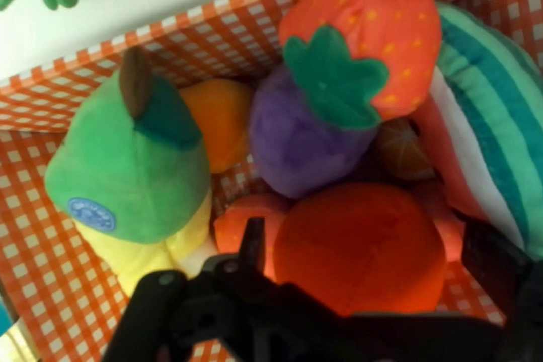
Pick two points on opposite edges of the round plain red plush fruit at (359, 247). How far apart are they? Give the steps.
Real size ≈ 7.0 cm
Opposite edges: (274, 252), (443, 244)
Size in the image = √((443 - 274)² + (252 - 244)²) = 169 px
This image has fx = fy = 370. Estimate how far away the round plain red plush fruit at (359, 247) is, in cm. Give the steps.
Distance = focal length · real size / size in the image = 370 · 7.0 / 169 = 15.3 cm
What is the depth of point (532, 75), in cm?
12.3
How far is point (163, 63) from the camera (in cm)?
15.4
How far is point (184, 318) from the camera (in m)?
0.107
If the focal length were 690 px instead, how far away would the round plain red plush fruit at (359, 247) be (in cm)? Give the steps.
Distance = focal length · real size / size in the image = 690 · 7.0 / 169 = 28.6 cm
